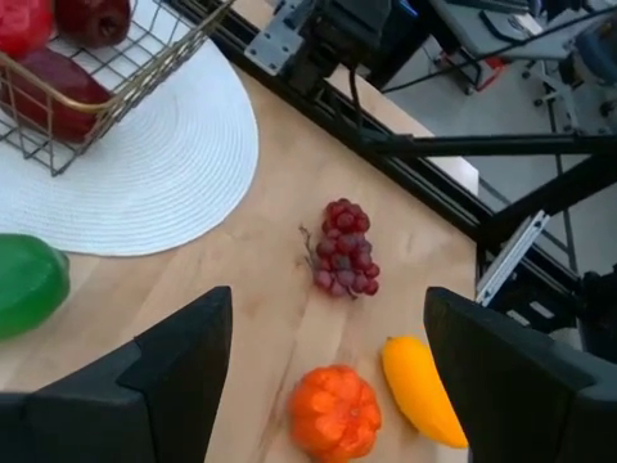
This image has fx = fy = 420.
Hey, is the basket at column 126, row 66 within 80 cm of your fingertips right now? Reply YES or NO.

YES

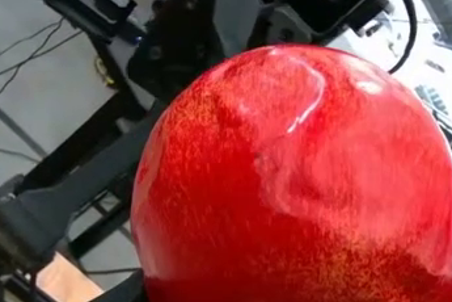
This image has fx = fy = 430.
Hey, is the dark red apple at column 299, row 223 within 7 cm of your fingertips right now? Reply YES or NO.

YES

